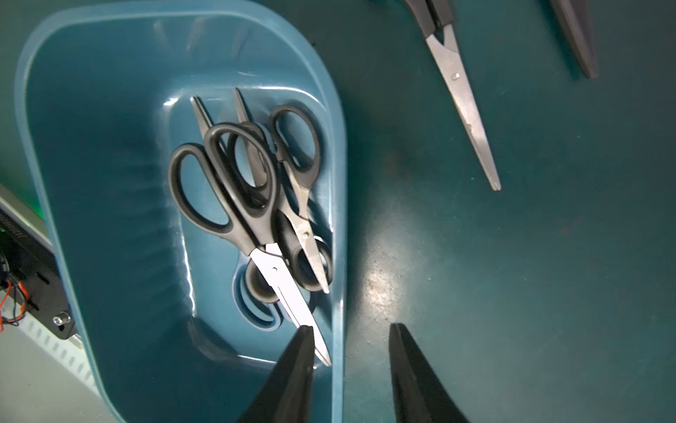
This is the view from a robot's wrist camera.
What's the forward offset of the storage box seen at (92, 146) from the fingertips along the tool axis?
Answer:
7.5 centimeters
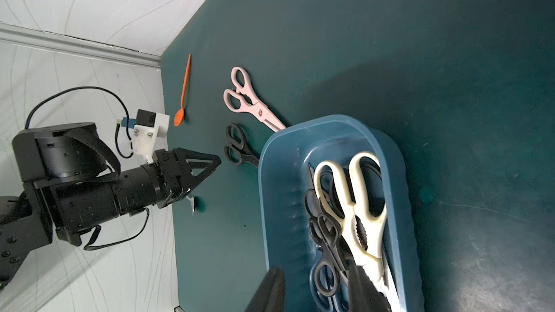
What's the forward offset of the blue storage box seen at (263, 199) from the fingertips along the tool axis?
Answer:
16.2 centimeters
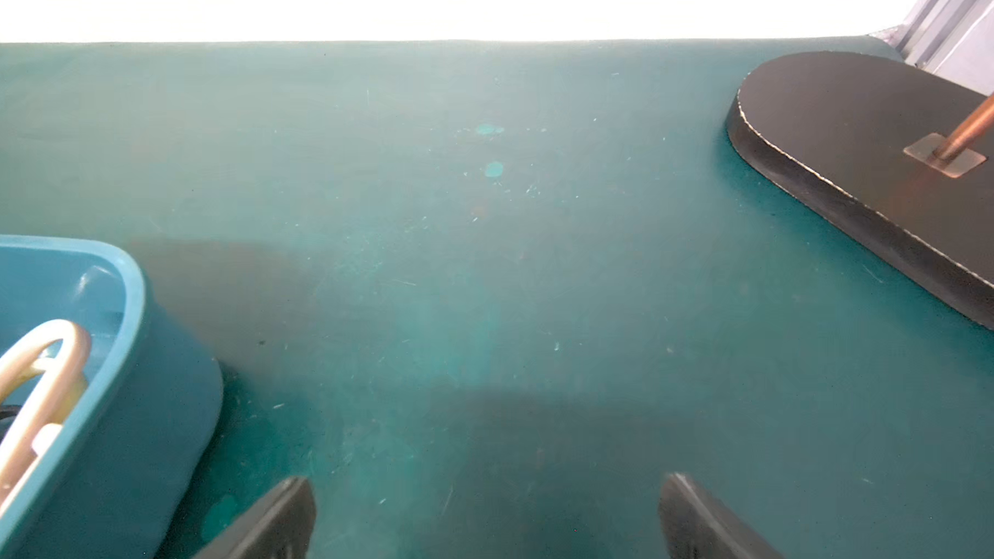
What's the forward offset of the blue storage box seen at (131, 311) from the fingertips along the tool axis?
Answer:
3.7 centimeters
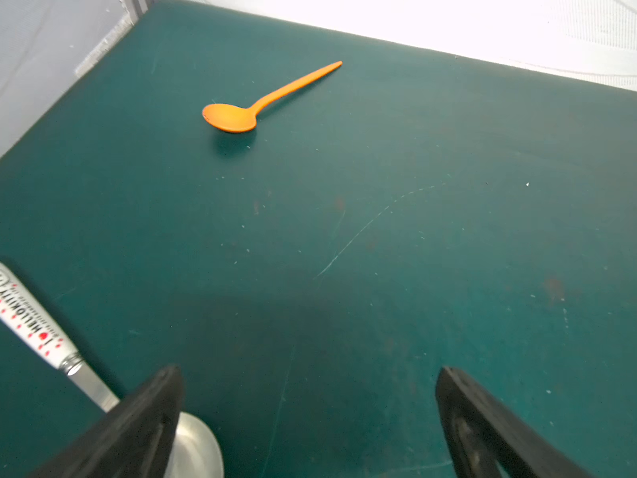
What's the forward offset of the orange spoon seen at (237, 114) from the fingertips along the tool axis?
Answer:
19.2 centimeters
